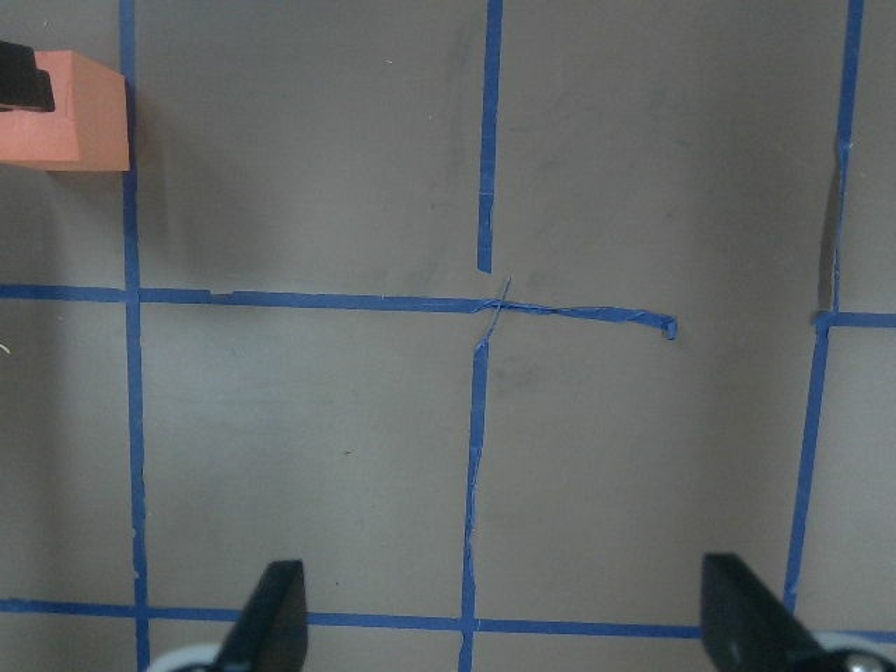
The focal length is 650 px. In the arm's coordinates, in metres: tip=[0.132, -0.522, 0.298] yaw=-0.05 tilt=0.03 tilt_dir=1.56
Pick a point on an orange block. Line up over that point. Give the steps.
Orange block: at (81, 136)
Where the gripper would land: (472, 389)
Offset right in the picture ≈ -0.229 m
Offset up in the picture ≈ 0.165 m
Picture right, in the arm's axes = (cos(yaw), sin(yaw)) = (cos(-0.05), sin(-0.05)) = (0.999, -0.050)
Picture up, in the arm's axes = (-sin(yaw), cos(yaw)) = (0.050, 0.999)
Move = offset right · picture right + offset up · picture up = -0.229 · (0.999, -0.050) + 0.165 · (0.050, 0.999) = (-0.221, 0.176) m
New position = tip + move = (0.132, -0.522) + (-0.221, 0.176) = (-0.089, -0.346) m
Length of the move = √((-0.221)² + 0.176²) = 0.283 m
Lined up already (within 0.02 m)? 0.283 ≥ 0.02, so no
